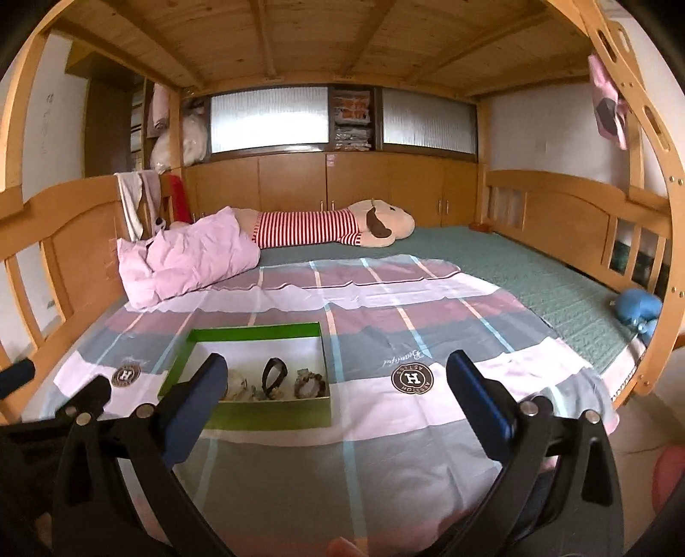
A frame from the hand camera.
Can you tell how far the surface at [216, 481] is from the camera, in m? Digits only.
0.253
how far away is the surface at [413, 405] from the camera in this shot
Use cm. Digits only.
39.6
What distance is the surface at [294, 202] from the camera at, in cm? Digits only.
144.4
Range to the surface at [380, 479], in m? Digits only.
0.272
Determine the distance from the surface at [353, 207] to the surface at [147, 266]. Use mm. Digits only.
1019
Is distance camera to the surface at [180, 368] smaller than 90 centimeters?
yes
